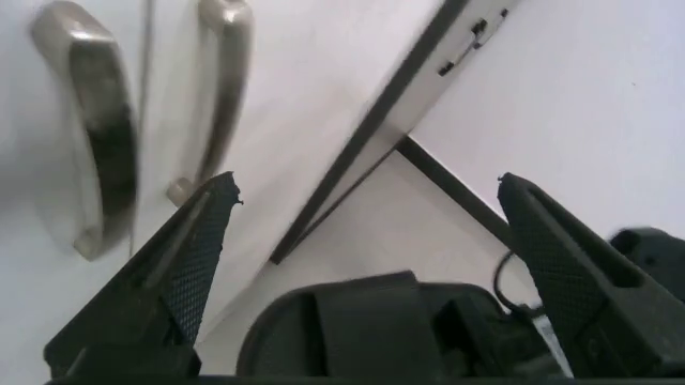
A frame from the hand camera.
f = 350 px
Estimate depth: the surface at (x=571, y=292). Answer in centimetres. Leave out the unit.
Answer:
8.6
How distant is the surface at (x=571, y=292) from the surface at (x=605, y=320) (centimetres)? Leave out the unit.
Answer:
1.2
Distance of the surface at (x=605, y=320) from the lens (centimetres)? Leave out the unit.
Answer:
7.4
